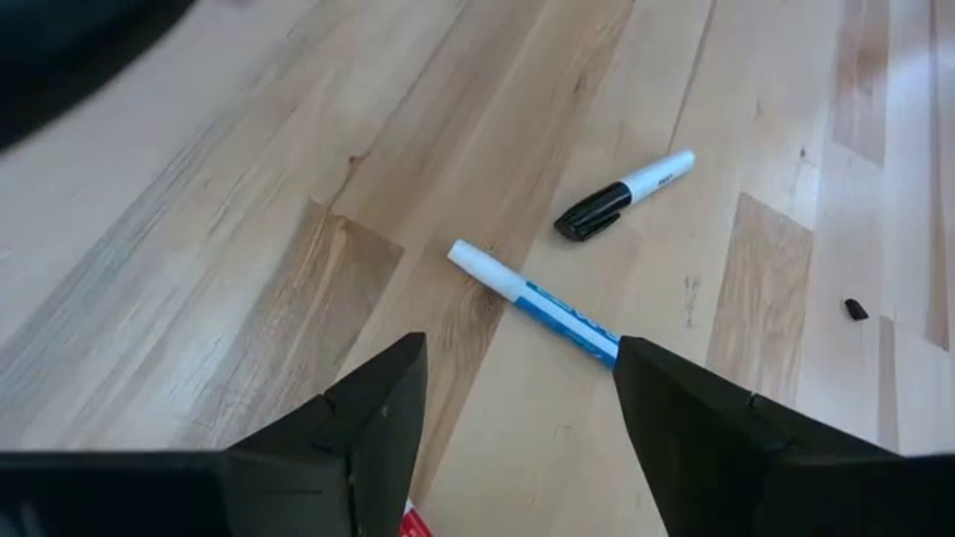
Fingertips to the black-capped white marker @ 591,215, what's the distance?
11 cm.

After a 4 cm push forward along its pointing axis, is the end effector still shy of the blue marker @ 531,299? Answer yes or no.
Yes.

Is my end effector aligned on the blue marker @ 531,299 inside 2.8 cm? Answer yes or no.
Yes.

